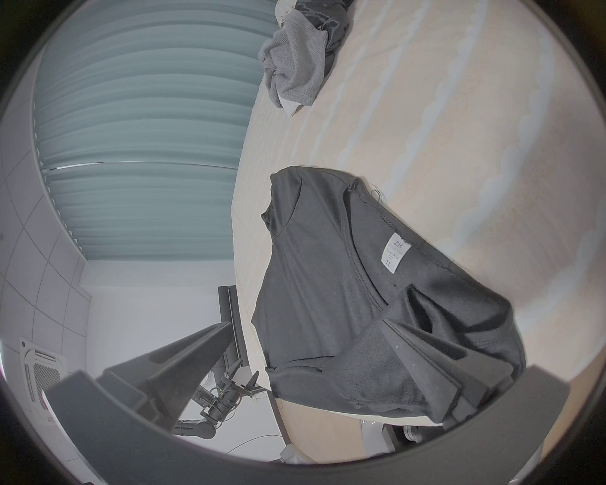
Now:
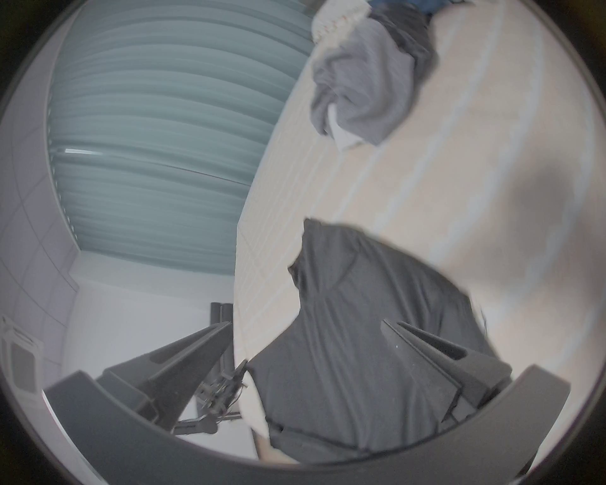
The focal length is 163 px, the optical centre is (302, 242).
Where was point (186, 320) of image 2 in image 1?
[196, 307]
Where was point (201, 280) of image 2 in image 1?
[206, 268]
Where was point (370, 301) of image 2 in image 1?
[309, 215]
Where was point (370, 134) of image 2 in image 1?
[301, 98]
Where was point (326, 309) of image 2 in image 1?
[288, 236]
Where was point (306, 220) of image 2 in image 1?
[271, 175]
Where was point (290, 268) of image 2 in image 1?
[263, 216]
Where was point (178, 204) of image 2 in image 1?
[173, 197]
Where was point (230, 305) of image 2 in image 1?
[234, 286]
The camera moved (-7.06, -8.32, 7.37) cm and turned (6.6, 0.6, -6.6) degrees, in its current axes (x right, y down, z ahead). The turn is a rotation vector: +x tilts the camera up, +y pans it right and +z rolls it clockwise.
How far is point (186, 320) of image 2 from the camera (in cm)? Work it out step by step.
In image 1: (196, 307)
Lens distortion: too large to triangulate
Depth ≈ 170.6 cm
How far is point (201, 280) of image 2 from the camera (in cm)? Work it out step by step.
In image 1: (206, 268)
Lens distortion: too large to triangulate
Depth ≈ 215.1 cm
